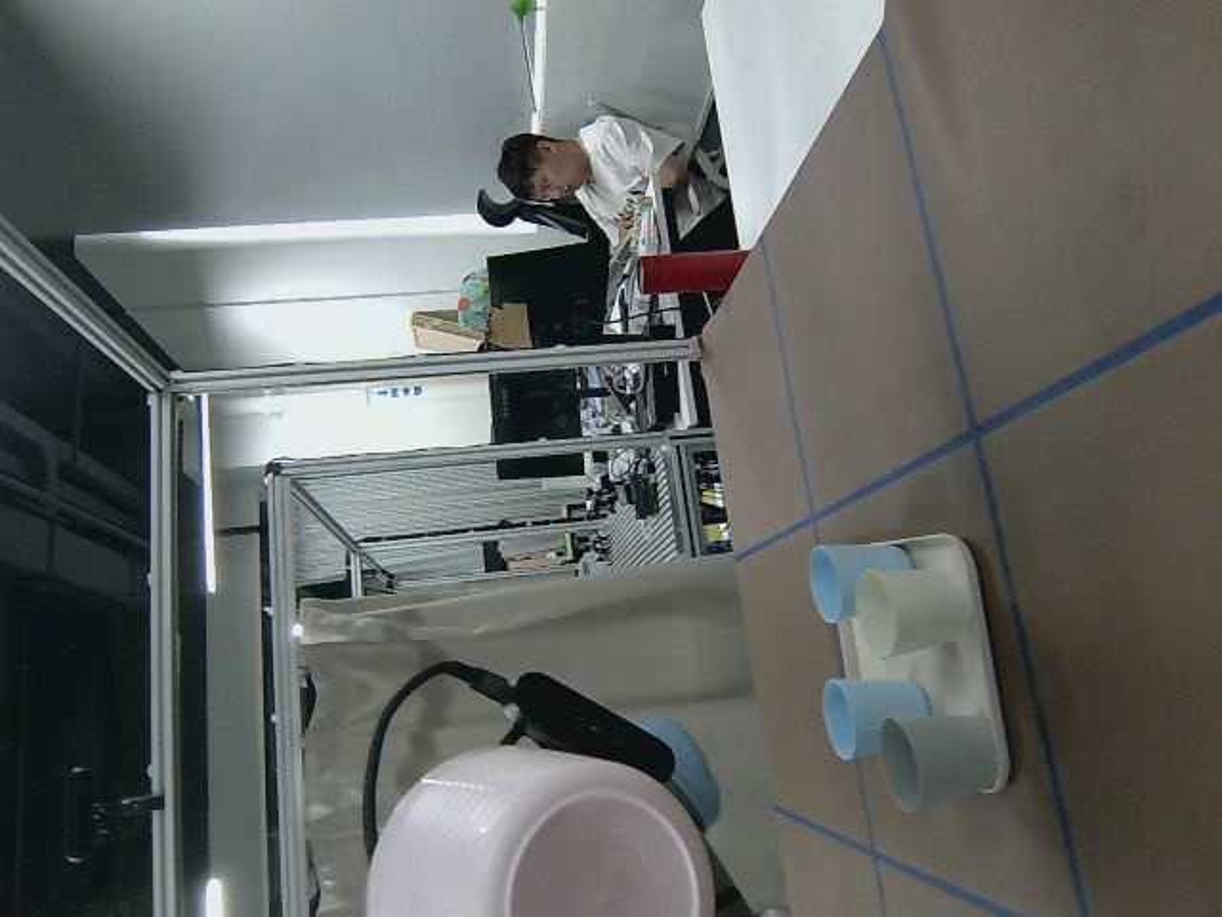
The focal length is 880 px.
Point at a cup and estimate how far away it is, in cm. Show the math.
Pixel: (860, 705)
Edge pixels: (875, 681), (875, 753)
Apparent span = 753 - 681 = 72 px
True span ≈ 6.7 cm
Distance = focal length × true span / apparent span = 880 × 6.7 / 72 = 81.9 cm
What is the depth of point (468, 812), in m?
0.29
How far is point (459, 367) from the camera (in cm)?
151.3
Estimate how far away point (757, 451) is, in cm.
133.1
